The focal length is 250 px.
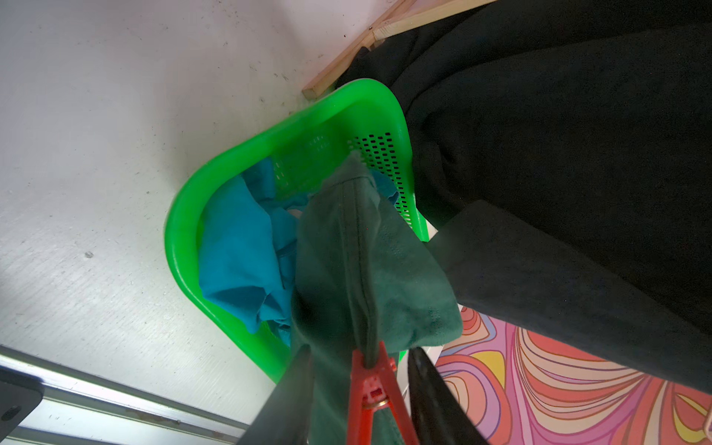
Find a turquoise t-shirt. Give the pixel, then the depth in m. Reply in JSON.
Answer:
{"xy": [235, 250], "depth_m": 0.184}

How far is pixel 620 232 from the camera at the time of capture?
18.3cm

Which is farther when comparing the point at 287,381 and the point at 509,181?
the point at 509,181

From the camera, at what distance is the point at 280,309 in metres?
0.225

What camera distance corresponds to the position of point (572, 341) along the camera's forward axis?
0.164 meters

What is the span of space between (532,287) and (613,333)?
0.046 m

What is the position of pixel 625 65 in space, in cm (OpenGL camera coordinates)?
(20.3, 10.9, -18.8)

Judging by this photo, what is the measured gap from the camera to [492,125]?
0.910 feet

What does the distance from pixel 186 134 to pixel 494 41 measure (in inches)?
12.65

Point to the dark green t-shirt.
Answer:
(366, 269)

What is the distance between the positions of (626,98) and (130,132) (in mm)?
393

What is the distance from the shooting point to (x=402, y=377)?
1.526ft

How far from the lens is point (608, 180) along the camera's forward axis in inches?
7.58

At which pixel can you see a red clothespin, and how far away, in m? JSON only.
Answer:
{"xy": [371, 381], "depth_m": 0.081}

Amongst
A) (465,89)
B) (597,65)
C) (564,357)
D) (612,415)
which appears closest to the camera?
(597,65)

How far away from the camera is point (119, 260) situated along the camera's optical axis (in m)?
0.215

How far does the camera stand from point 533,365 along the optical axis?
2.401 ft

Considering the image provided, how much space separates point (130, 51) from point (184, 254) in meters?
0.162

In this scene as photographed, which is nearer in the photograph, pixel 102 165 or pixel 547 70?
pixel 102 165

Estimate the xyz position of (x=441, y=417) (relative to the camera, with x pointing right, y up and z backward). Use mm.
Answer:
(21, -46, -61)
